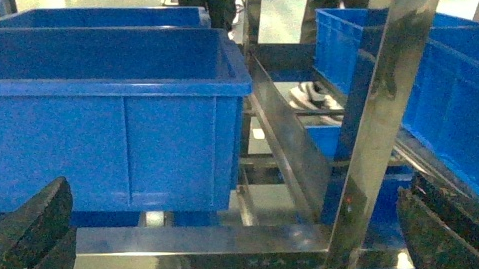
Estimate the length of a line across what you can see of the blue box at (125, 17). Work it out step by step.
True span: about 45.2 cm
Edge pixels: (0, 18), (208, 17)
Apparent span = sqrt((208 - 0)^2 + (18 - 17)^2) = 208 px
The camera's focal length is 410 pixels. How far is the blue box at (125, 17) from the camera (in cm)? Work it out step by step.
Distance from the camera = focal length * true span / apparent span = 410 * 45.2 / 208 = 89.1 cm
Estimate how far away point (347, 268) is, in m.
0.45
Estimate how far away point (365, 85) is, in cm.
36.0
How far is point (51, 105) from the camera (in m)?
0.43
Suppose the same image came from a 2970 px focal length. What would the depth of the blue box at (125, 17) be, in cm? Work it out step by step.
Distance from the camera = focal length * true span / apparent span = 2970 * 45.2 / 208 = 645.4 cm
